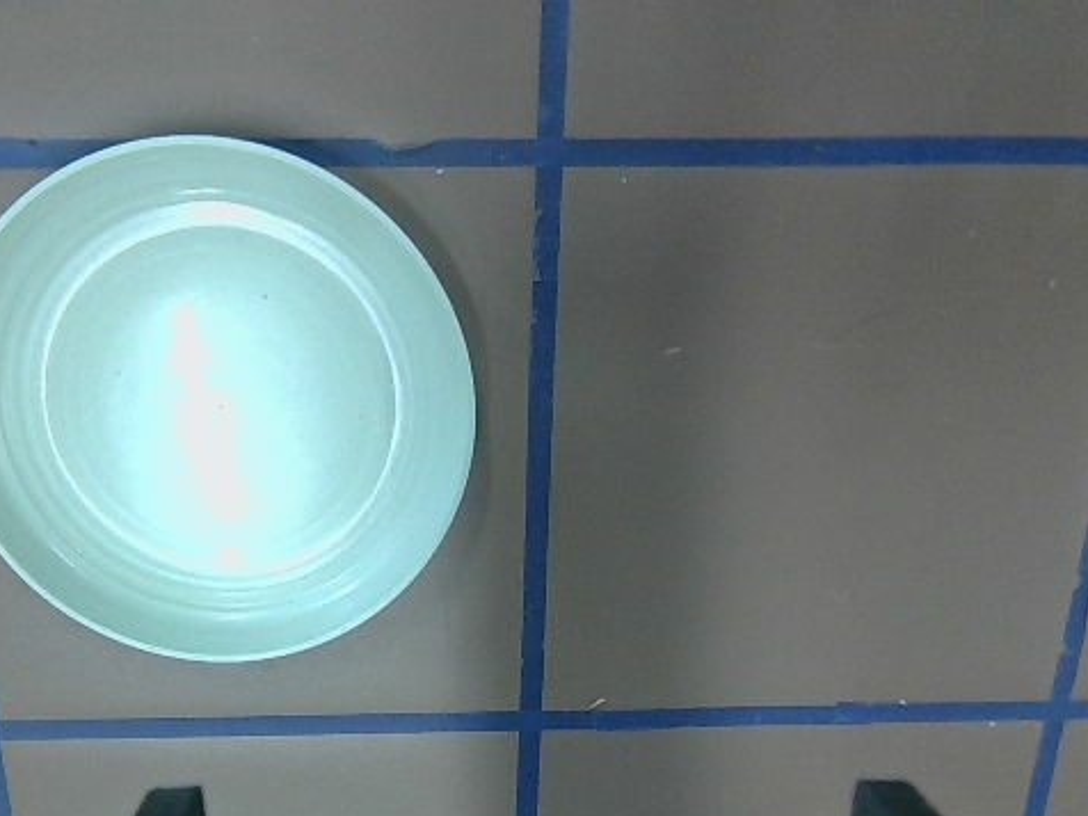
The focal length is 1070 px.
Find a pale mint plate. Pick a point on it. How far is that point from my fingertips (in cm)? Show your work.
Where the fingertips would meet: at (527, 805), depth ~ 15.9 cm
Pale mint plate: at (206, 376), depth ~ 41.1 cm
Forward = object depth - fingertip depth = 41.1 - 15.9 = 25.2 cm
Right of the fingertips ~ -10.5 cm
Down from the fingertips ~ -10.4 cm
Distance = sqrt(forward**2 + right**2 + down**2) = sqrt(25.2**2 + (-10.5)**2 + (-10.4)**2) = 29.2 cm
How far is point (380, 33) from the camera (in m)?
0.377
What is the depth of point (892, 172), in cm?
39.9
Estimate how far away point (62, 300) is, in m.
0.395
